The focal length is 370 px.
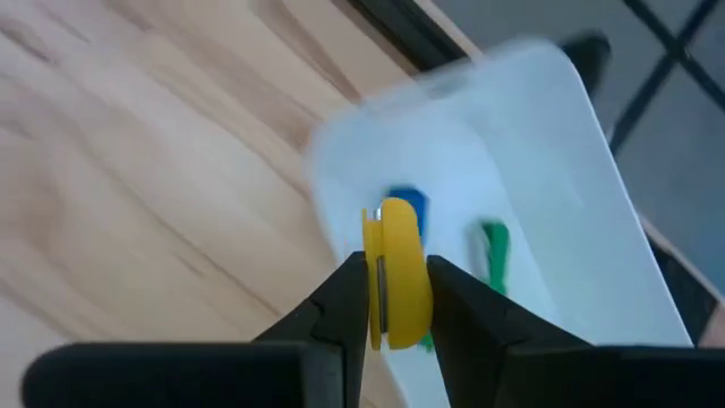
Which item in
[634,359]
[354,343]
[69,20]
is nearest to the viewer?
[634,359]

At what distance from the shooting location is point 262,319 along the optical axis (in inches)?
8.35

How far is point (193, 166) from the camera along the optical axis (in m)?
0.21

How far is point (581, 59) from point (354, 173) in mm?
166

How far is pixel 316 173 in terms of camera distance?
0.22m

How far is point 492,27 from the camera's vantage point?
1.21 metres

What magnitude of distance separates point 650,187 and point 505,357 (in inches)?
68.94

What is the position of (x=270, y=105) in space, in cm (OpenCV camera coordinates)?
(-5.6, -6.0, 22.3)

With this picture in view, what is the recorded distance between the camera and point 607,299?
20.3 centimetres

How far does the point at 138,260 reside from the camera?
0.20 metres

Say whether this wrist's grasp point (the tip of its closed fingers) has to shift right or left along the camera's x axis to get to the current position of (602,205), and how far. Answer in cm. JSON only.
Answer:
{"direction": "right", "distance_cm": 11.1}

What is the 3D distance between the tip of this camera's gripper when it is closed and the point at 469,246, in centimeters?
15.0

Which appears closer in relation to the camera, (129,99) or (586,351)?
(586,351)

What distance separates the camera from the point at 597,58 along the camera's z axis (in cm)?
23.4

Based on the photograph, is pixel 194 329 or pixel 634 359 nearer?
pixel 634 359

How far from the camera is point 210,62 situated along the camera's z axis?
0.22 meters

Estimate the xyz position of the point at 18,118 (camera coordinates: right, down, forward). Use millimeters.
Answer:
(-178, -45, 189)

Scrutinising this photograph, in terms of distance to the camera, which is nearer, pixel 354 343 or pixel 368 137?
pixel 354 343

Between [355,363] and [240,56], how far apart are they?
0.20m

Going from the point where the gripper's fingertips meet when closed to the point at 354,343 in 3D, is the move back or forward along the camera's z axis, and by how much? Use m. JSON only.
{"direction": "back", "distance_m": 0.039}

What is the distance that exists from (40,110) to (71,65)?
0.095 ft

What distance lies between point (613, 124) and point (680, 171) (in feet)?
1.19

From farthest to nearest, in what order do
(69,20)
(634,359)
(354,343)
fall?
(69,20) → (354,343) → (634,359)

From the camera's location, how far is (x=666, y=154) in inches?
56.91

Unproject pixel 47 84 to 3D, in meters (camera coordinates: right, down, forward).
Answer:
(-0.167, -0.064, 0.194)

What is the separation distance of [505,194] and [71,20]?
27.9cm

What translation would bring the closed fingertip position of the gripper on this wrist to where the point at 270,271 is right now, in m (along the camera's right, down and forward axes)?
(-0.064, 0.020, 0.106)
